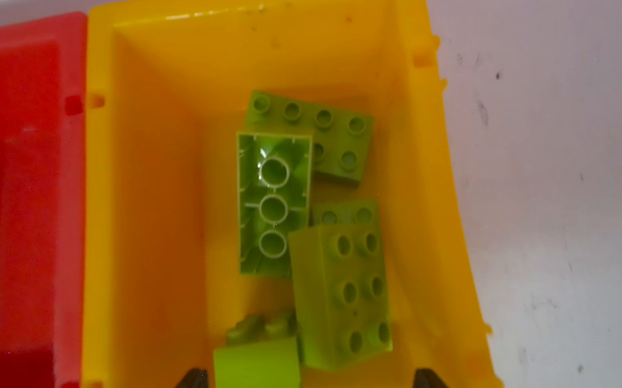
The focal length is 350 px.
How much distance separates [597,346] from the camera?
0.167m

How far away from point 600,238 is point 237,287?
7.27 inches

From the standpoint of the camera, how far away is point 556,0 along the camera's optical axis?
7.65 inches

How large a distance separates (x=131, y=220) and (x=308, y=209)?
6.9 cm

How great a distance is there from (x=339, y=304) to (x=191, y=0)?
0.117m

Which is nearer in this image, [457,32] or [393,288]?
[393,288]

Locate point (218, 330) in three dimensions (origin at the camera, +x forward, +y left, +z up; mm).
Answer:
(177, 48, -66)

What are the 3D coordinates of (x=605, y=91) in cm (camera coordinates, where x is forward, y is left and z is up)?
(18.5, -15.5, 5.1)

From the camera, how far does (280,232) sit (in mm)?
155

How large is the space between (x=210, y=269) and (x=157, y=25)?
4.38 inches

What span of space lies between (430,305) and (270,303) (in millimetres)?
90

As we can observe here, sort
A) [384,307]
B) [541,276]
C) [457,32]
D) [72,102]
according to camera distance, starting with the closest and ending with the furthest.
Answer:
1. [72,102]
2. [384,307]
3. [541,276]
4. [457,32]

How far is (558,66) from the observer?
0.619 ft

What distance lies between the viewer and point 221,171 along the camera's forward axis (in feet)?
0.623

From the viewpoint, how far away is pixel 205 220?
0.612 feet

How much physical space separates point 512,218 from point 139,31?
0.614 feet

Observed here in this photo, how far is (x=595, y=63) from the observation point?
187 millimetres

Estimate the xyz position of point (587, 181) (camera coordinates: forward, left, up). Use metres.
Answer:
(0.179, -0.141, 0.006)

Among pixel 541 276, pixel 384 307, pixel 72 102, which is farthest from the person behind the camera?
pixel 541 276

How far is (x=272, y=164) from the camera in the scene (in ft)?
0.498

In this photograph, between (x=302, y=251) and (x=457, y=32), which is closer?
(x=302, y=251)

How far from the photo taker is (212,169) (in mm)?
190
